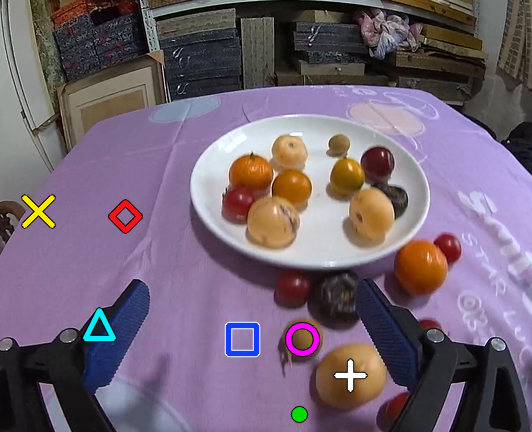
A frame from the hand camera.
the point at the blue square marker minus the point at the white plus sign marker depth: 5.6 cm.
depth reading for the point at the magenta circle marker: 15.6 cm.
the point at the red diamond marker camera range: 28.4 cm.
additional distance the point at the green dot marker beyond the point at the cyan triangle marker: 6.5 cm.
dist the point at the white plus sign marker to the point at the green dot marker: 5.0 cm.
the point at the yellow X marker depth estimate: 30.2 cm.
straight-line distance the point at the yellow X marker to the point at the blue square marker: 38.4 cm.
